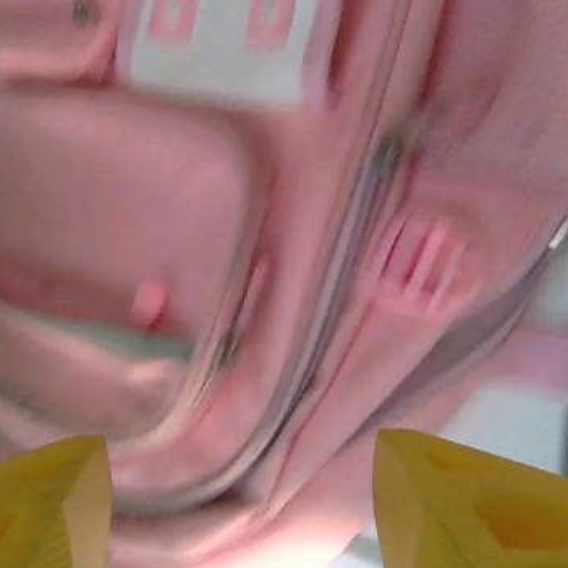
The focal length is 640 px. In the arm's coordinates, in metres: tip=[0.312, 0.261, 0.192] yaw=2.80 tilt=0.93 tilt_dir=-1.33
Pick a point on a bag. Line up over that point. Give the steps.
Bag: at (277, 118)
Where the gripper would land: (533, 426)
Gap right in the image ≈ -0.064 m
Gap up in the image ≈ 0.118 m
Image right, in the arm's axes = (cos(yaw), sin(yaw)) = (cos(2.80), sin(2.80)) = (-0.942, 0.335)
Image up, in the arm's axes = (-sin(yaw), cos(yaw)) = (-0.335, -0.942)
Move = gap right * image right + gap up * image up = -0.064 * (-0.942, 0.335) + 0.118 * (-0.335, -0.942) = (0.021, -0.133) m
Target = tip + move = (0.312, 0.261) + (0.021, -0.133) = (0.333, 0.128) m
Distance to move = sqrt(0.021^2 + (-0.133)^2) = 0.135 m
Lined up before moving (within 0.02 m)? 0.135 >= 0.02, so no
